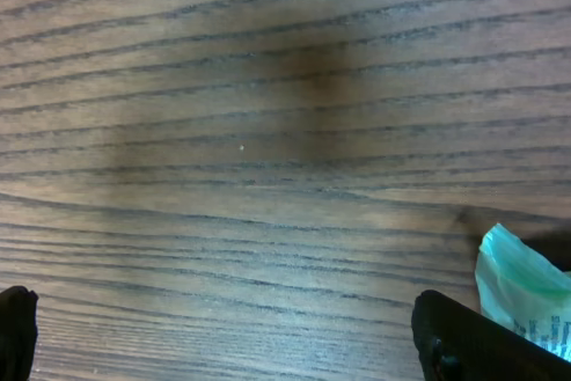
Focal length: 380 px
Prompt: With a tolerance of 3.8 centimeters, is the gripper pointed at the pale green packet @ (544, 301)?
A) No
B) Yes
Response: A

